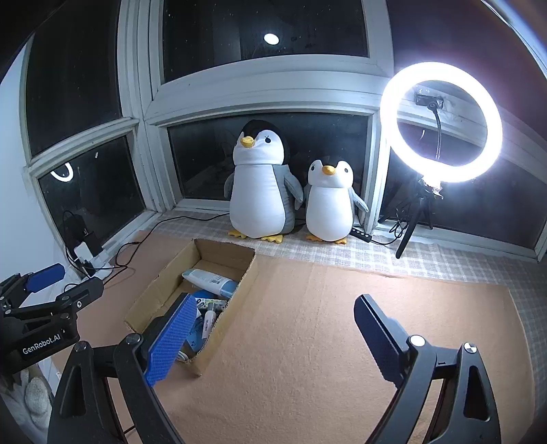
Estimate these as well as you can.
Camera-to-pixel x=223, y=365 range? 0.291 m
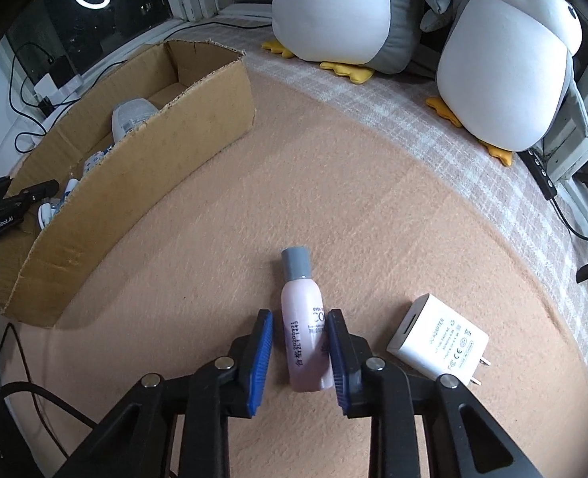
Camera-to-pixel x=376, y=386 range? 0.066 m
